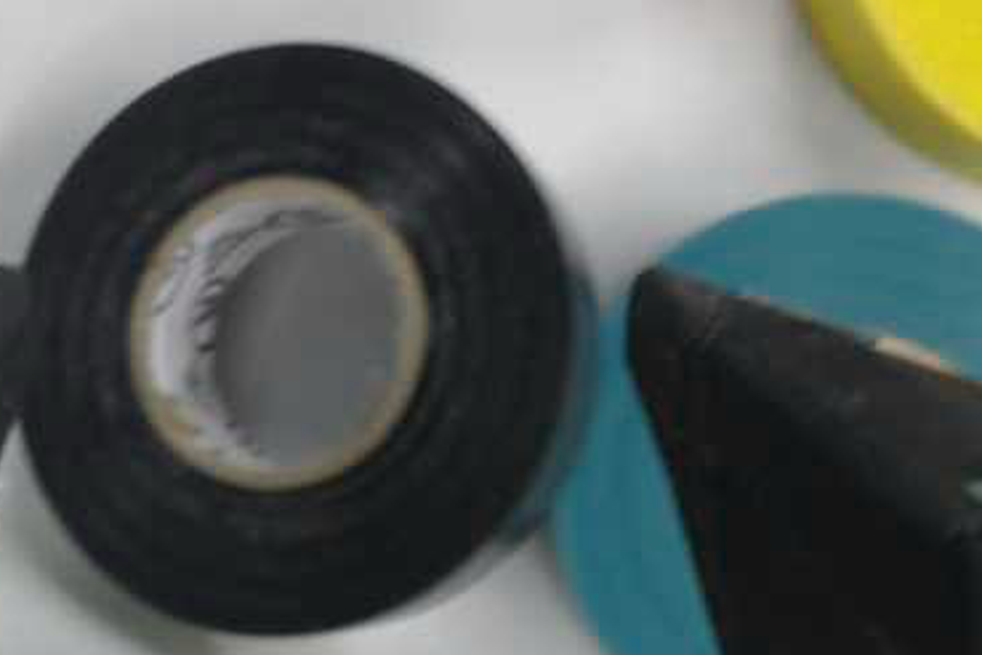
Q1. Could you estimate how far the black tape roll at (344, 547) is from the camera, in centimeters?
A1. 18.6 centimeters

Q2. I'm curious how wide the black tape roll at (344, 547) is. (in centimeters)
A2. 6.5 centimeters

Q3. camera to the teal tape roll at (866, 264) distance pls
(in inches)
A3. 7.9 inches

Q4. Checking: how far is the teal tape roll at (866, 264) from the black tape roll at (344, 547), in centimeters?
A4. 7.2 centimeters

